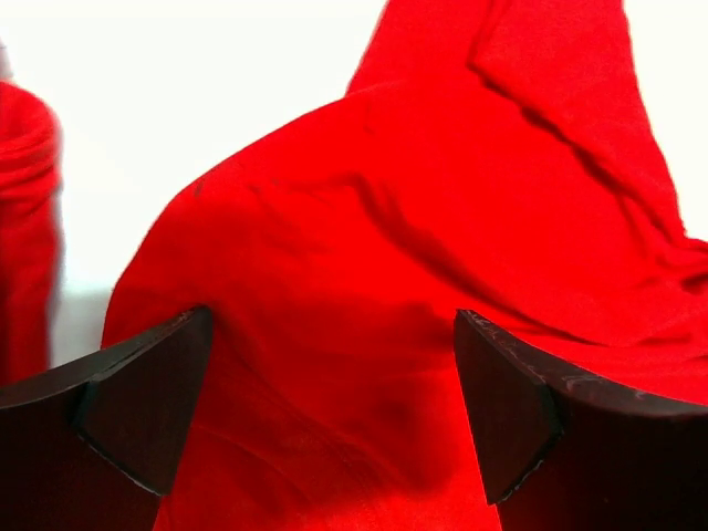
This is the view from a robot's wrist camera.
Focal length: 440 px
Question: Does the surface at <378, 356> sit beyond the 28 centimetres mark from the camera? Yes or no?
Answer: no

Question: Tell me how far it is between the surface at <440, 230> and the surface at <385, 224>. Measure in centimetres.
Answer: 2.2 centimetres

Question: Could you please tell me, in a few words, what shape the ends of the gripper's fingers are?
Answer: Angular and wedge-like

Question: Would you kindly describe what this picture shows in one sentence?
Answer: Bright red, wrinkled fabric lies on a white surface, with two dark gripper fingers reaching in from the bottom corners.

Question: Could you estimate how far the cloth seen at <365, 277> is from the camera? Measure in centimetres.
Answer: 16.0 centimetres

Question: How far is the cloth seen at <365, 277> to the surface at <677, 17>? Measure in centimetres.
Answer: 18.9 centimetres

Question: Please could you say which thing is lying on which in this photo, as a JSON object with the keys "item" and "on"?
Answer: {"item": "red fabric", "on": "white surface"}

